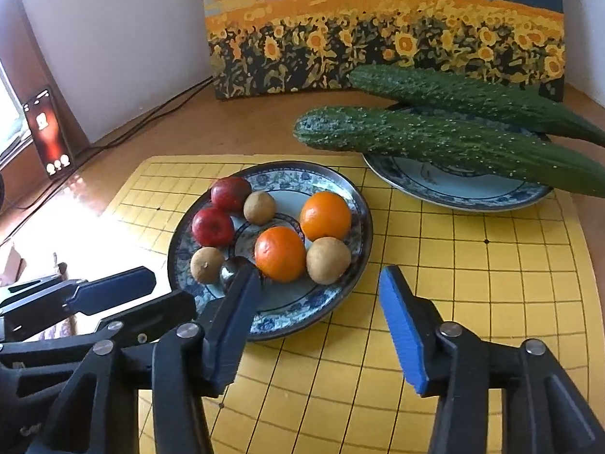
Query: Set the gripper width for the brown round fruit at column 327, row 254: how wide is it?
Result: Approx. 0.9 in
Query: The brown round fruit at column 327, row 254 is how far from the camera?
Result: Approx. 6.4 in
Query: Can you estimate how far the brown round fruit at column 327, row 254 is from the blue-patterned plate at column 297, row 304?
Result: Approx. 1.5 in
